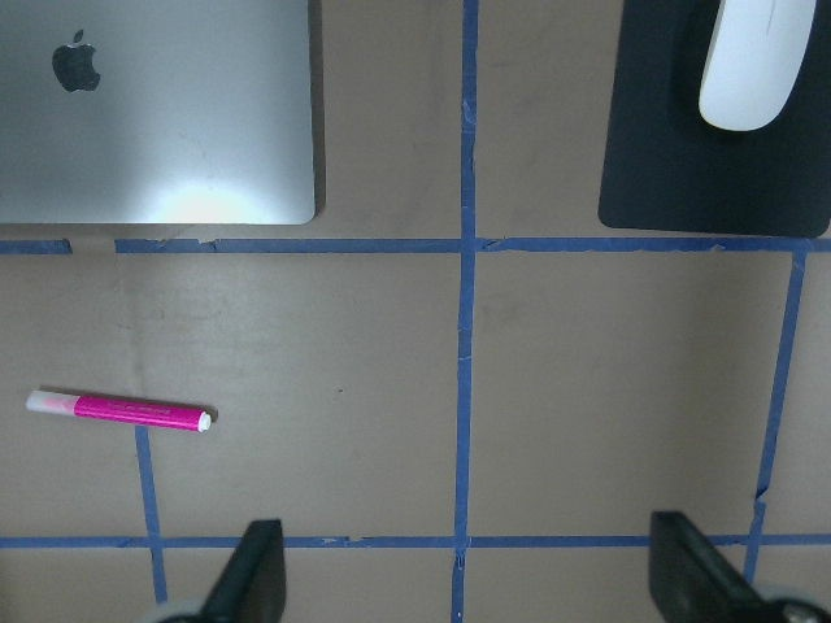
[request] Find the depth of the pen.
[reply] approx. 17.5 in
[request] Teleop question: on the wrist feed, do I drive up or down to aim at the mouse?
[reply] up
[request] How far apart sideways are the gripper tips and the mouse, and in what direction?
[reply] right: 8.2 in
[request] Is the pen further left than the gripper is? True or false?
[reply] true
[request] The mouse — how far ahead of the fingertips along the approach axis?
[reply] approx. 9.6 in
